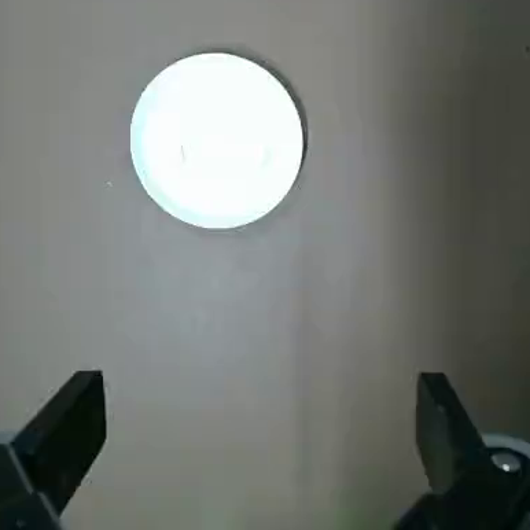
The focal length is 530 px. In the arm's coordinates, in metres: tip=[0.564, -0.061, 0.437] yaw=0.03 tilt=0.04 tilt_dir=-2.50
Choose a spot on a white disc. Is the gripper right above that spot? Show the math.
White disc: pixel (217, 139)
Going straight down, the gripper lands at: (303, 195)
Gap right in the image: about -0.092 m
Gap up in the image: about 0.062 m
Image right, in the arm's axes = (cos(yaw), sin(yaw)) = (cos(0.03), sin(0.03)) = (1.000, 0.030)
Image up, in the arm's axes = (-sin(yaw), cos(yaw)) = (-0.030, 1.000)
Move = gap right * image right + gap up * image up = -0.092 * (1.000, 0.030) + 0.062 * (-0.030, 1.000) = (-0.094, 0.059) m
Target = tip + move = (0.564, -0.061) + (-0.094, 0.059) = (0.470, -0.002) m
Distance to move = sqrt((-0.094)^2 + 0.059^2) = 0.111 m
Lined up (within 0.02 m)? 0.111 >= 0.02, so no
